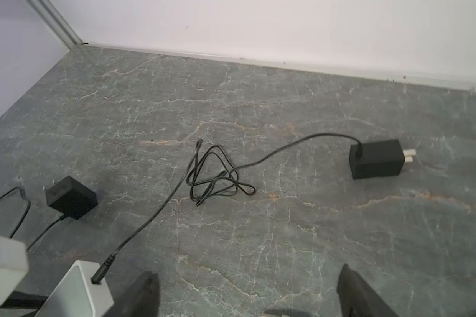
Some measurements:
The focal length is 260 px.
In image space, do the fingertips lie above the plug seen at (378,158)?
no

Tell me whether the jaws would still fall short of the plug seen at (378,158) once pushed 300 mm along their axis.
no

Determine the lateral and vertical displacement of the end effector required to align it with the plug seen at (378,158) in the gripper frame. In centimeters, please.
right: 13.8, down: 5.0

